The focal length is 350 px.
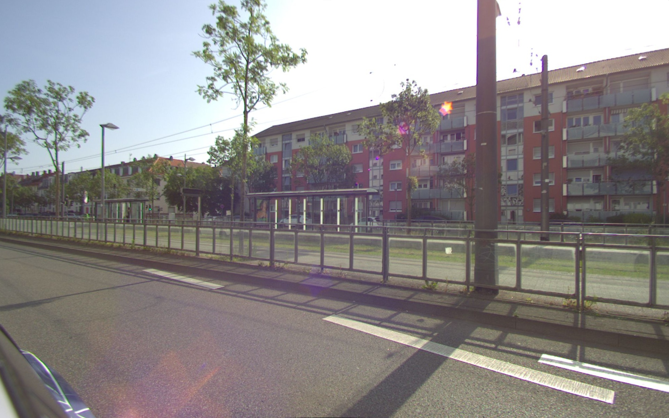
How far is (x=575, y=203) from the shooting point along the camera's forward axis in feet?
112

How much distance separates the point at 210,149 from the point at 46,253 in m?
13.8

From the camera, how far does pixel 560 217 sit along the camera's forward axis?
104 feet

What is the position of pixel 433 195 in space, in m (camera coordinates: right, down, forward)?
(12.31, -1.37, 41.11)

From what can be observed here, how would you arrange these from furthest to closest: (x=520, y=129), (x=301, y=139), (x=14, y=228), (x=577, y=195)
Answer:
(x=301, y=139), (x=520, y=129), (x=577, y=195), (x=14, y=228)

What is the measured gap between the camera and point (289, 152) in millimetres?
55152

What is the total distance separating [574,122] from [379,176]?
2305 cm

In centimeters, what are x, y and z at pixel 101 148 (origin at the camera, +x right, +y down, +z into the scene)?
(-868, -219, 1326)

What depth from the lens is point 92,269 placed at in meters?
8.97

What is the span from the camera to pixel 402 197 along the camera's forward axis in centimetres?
4355

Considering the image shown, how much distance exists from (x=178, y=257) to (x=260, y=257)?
9.57ft

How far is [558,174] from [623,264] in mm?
27521

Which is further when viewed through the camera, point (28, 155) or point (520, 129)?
point (520, 129)

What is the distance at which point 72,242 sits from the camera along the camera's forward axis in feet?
46.1

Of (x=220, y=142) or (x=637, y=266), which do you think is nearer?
(x=637, y=266)

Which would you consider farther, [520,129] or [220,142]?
[520,129]

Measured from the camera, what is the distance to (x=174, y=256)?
31.7 ft

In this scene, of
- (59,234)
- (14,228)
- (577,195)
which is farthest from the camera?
(577,195)

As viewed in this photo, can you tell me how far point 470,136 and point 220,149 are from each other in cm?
2765

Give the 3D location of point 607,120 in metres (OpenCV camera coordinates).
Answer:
(25.65, -7.83, 32.04)

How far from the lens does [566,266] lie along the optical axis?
995 cm

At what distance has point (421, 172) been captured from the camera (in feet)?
138

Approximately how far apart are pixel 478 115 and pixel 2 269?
11983 mm
